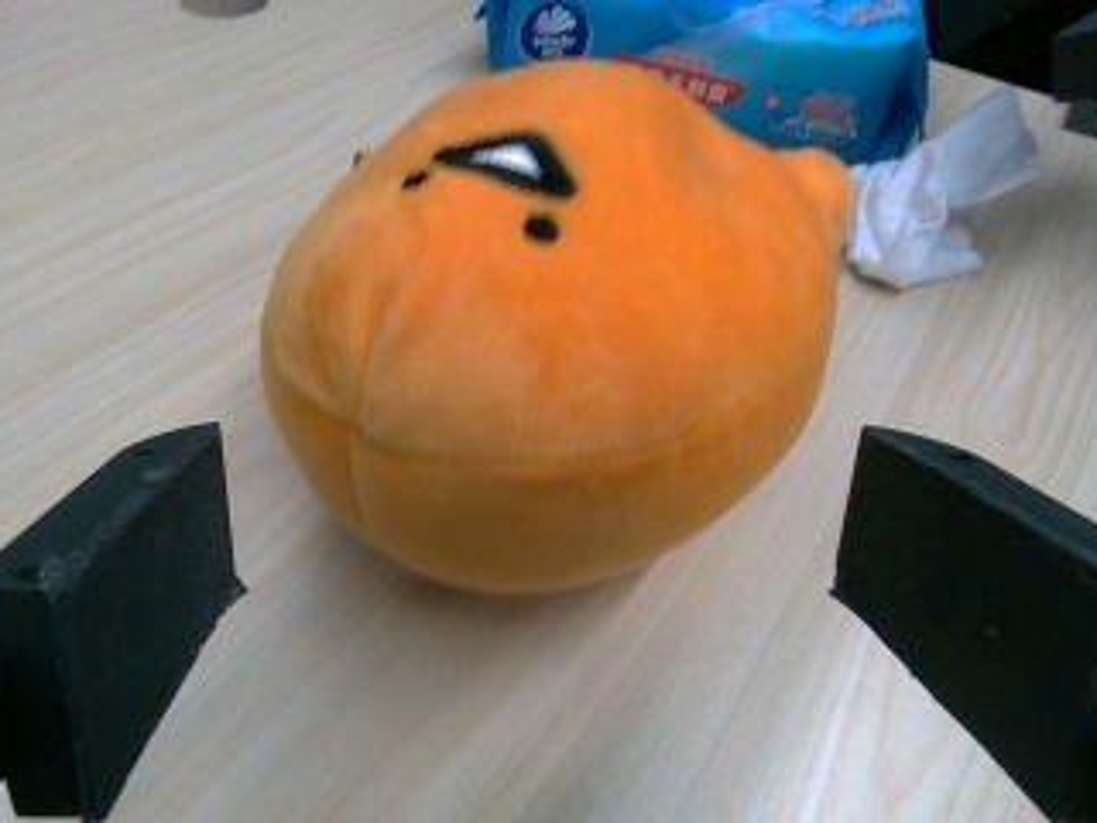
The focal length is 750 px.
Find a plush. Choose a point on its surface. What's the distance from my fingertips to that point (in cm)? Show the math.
Where the fingertips would meet: pixel (533, 461), depth ≈ 11.4 cm
Plush: pixel (550, 327), depth ≈ 11.9 cm
Ahead = object depth − fingertip depth = 11.9 − 11.4 = 0.5 cm
Right of the fingertips ≈ 0.3 cm
Down from the fingertips ≈ -2.1 cm
Distance = √(ahead² + right² + down²) = √(0.5² + 0.3² + (-2.1)²) = 2.2 cm
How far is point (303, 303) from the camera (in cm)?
12.9
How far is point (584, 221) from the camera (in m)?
0.125
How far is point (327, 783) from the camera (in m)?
0.160
